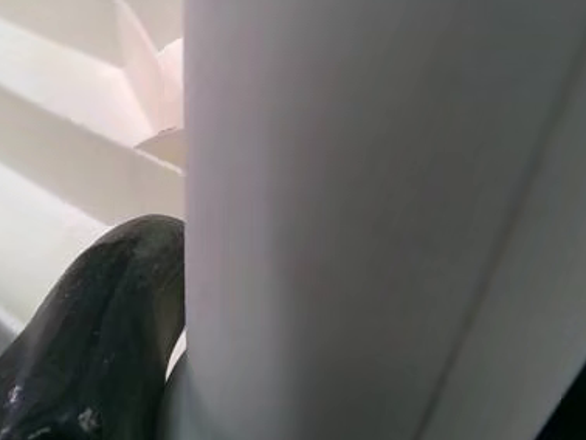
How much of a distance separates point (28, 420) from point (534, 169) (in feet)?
0.158

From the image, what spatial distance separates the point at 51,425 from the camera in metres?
0.056

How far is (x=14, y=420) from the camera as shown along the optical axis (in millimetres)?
56

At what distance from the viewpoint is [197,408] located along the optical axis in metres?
0.064

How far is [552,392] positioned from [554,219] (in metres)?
0.018

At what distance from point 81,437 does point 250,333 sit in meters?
0.017

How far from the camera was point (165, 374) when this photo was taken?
0.070 metres

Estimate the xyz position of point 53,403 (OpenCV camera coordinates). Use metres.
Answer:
(-0.022, 0.016, 0.057)

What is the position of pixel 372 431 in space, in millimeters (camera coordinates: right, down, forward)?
(7, 18, 56)

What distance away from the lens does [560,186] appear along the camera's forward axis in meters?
0.051

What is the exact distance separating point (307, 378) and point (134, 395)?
0.73 inches

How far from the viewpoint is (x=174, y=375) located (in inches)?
2.69

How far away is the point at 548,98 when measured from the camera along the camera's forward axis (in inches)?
1.85

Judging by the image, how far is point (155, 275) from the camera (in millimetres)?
70

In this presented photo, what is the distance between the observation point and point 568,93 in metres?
0.047

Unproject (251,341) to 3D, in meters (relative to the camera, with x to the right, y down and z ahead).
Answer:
(-0.004, 0.011, 0.057)

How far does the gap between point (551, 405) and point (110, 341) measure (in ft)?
0.139
